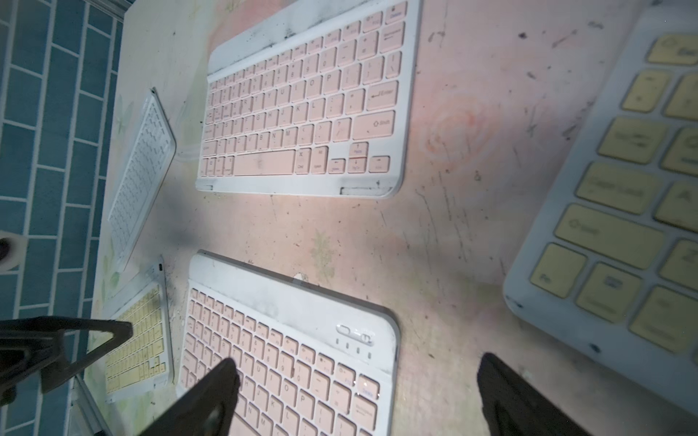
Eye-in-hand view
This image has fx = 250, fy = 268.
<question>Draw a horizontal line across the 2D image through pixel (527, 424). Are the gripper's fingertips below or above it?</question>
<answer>In the 2D image, the gripper's fingertips are above pixel (527, 424).</answer>
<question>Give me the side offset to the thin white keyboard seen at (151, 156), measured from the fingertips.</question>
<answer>Approximately 30.8 cm to the left.</answer>
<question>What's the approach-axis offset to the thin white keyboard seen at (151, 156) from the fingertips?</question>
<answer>Roughly 31.0 cm ahead of the tips.</answer>
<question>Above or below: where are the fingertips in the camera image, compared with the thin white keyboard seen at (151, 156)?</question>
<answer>The fingertips appear below the thin white keyboard seen at (151, 156) in the camera image.</answer>
